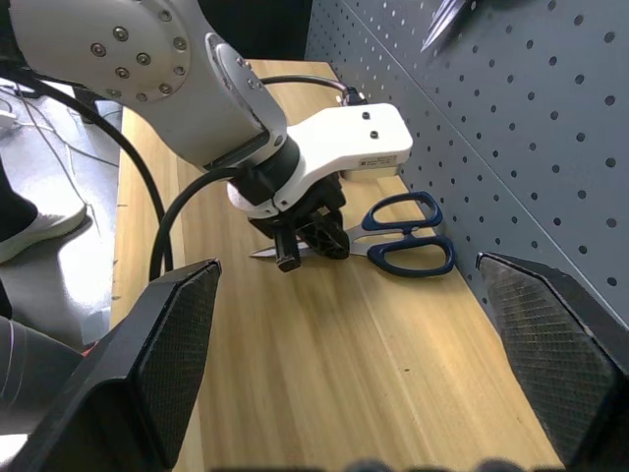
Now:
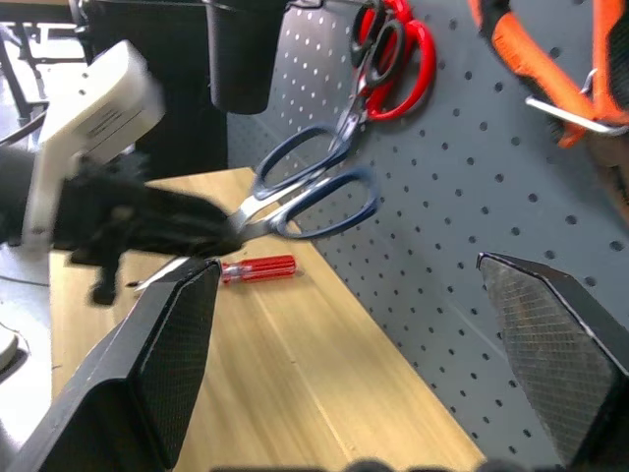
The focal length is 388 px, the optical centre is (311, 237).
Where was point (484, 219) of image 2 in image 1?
[604, 113]
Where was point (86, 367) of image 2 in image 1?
on the gripper
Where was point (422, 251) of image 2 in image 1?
[510, 152]
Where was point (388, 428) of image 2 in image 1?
[429, 329]
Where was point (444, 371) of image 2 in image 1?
hidden
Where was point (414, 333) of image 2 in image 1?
[476, 245]
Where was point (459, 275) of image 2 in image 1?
[550, 182]
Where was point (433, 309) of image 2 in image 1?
[507, 219]
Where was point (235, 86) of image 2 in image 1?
out of view
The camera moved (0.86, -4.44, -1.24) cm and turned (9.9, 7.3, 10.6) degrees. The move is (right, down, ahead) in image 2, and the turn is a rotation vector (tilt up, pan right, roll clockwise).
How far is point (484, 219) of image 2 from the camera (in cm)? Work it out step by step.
In image 1: (604, 113)
Lens distortion: small
Corrected for the turn = (604, 113) rotated by (-9.9, -7.3, -10.6) degrees = (504, 149)
Shift in y = 149 - 219 = -70 px
Pixels from centre = 149 - 237 = -88 px
Depth = (focal length · move down - pixels from centre · move ahead) / shift = (388 · (-4.44) - (-88) · (-1.24)) / (-70) = (-1722.72 - 109.12) / (-70) = -1831.84 / (-70) = 26.2 cm
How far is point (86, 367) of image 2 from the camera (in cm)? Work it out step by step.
In image 1: it moves with the camera, so can't triangulate
Estimated depth ≈ 6.3 cm
